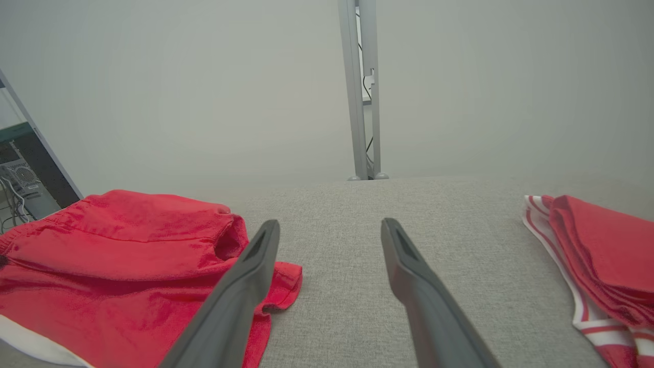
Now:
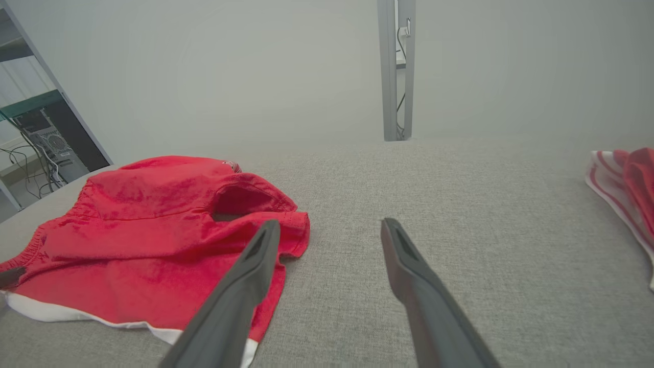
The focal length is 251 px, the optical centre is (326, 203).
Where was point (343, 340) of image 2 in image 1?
out of view
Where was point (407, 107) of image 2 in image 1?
[375, 148]
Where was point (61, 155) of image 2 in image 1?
[28, 188]
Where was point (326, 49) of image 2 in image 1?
[298, 94]
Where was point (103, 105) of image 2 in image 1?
[76, 141]
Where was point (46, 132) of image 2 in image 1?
[14, 164]
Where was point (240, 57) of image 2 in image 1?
[217, 99]
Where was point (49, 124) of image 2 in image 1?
[18, 157]
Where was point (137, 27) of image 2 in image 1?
[116, 69]
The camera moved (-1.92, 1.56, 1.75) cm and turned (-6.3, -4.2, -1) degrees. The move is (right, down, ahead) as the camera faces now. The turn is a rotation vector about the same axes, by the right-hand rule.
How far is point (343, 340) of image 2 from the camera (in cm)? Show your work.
Match in image 1: out of view, so can't triangulate
Estimated depth ≈ 14.7 cm
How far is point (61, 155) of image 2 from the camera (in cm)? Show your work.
Match in image 1: (28, 188)
Lens distortion: too large to triangulate
Estimated depth ≈ 116.1 cm
